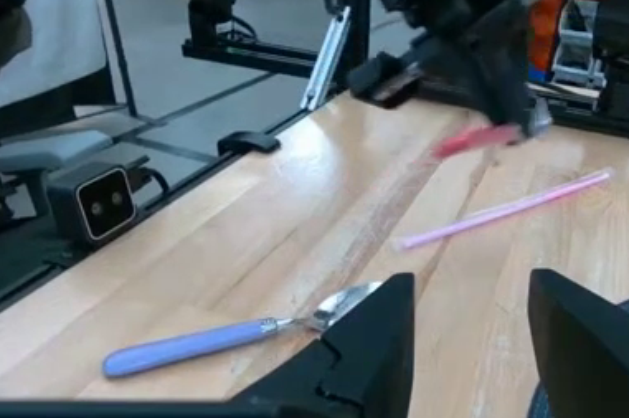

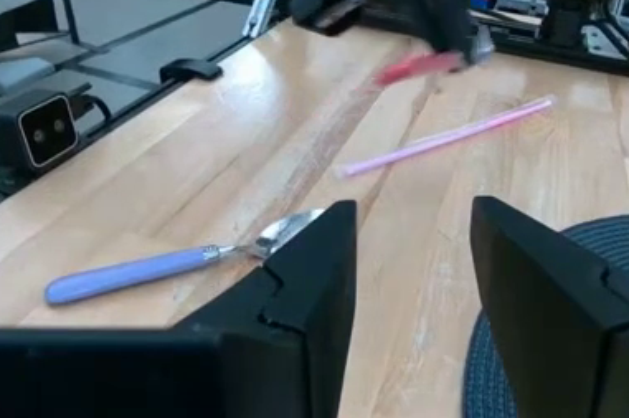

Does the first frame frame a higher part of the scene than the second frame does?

yes

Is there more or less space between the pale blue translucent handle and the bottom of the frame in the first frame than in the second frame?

less

